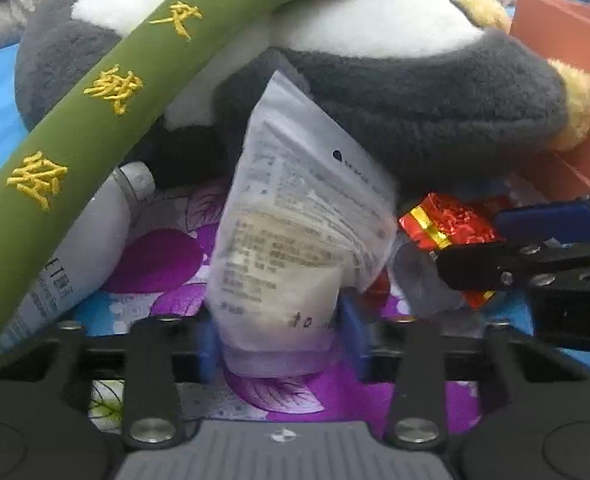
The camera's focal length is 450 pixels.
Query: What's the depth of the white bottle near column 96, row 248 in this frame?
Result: 15.5 cm
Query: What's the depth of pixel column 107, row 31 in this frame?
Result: 16.1 cm
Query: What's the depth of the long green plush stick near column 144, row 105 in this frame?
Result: 13.1 cm
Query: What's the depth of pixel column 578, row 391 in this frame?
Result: 6.5 cm
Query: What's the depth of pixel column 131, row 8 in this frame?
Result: 16.5 cm
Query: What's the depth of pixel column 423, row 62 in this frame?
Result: 18.0 cm
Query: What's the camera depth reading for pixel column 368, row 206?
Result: 17.0 cm
